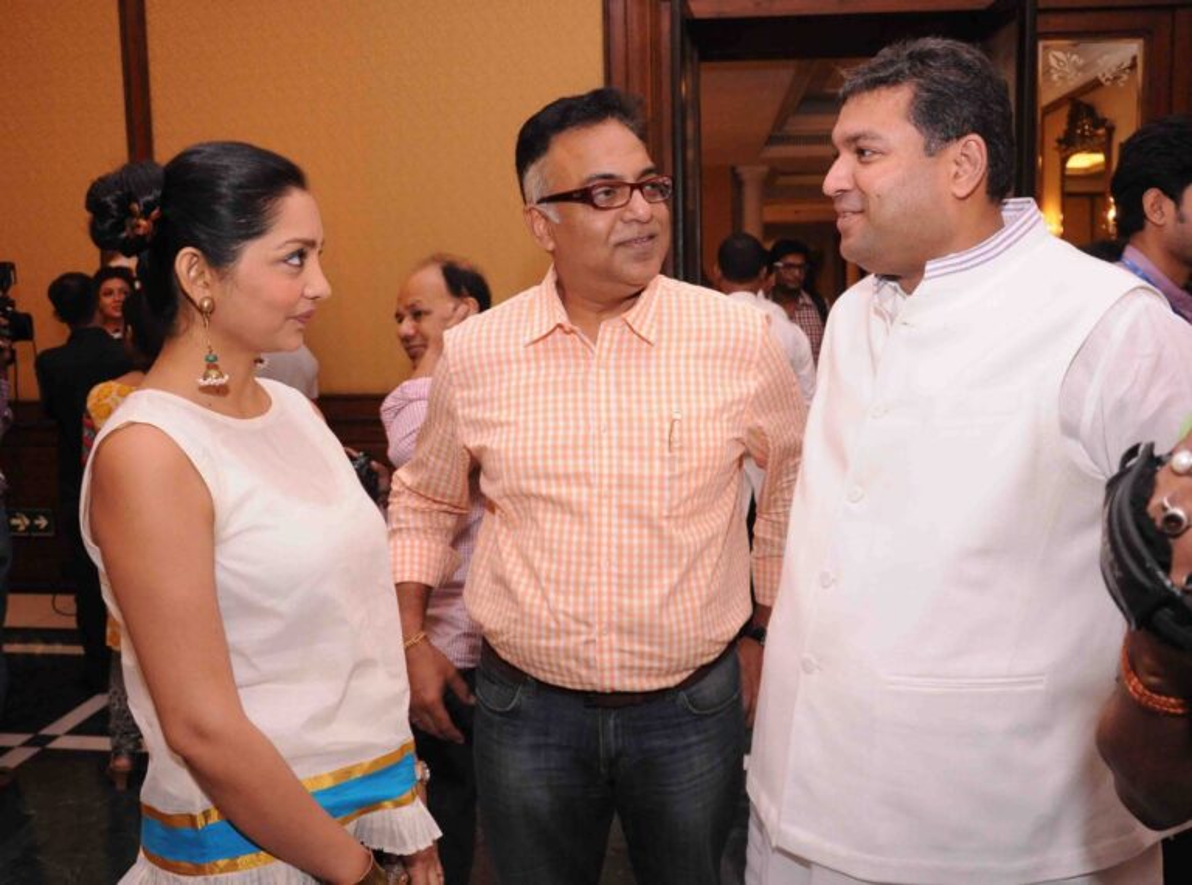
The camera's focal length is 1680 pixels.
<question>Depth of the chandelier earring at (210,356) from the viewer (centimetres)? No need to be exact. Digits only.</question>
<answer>180</answer>
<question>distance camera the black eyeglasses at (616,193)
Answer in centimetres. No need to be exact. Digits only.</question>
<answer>213</answer>
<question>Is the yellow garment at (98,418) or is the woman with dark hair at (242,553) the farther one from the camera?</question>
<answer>yellow garment</answer>
